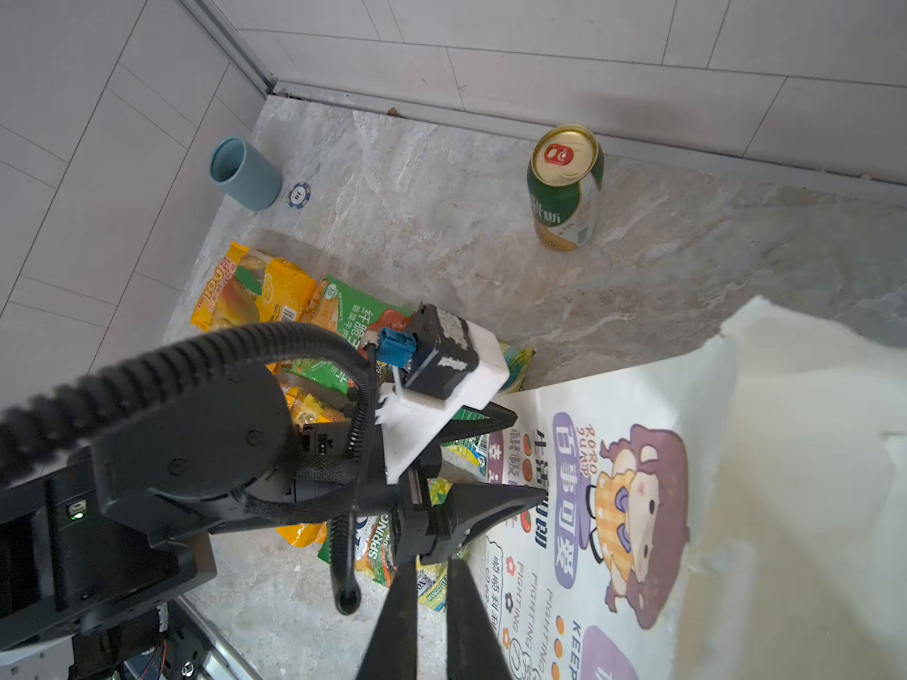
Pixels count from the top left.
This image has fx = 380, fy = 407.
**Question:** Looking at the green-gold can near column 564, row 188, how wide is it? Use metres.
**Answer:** 0.064 meters

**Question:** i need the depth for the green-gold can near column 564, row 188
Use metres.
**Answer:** 0.326 meters

